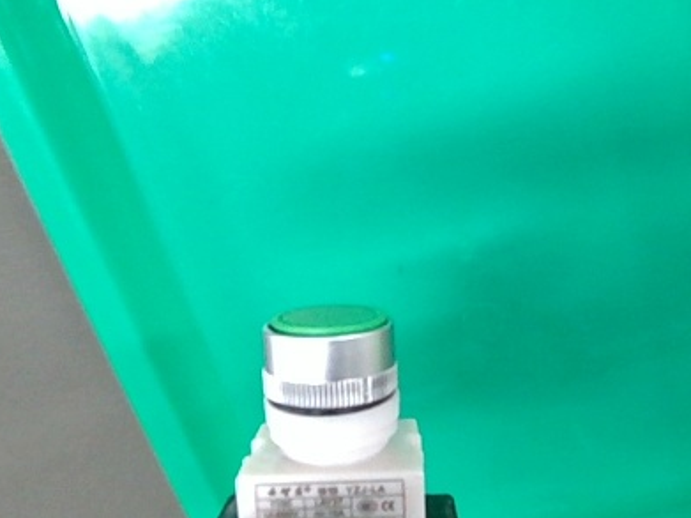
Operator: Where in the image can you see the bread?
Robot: No bread in view
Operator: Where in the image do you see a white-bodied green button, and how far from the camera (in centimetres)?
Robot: (327,412), 13 centimetres
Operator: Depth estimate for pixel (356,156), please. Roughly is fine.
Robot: 25 centimetres
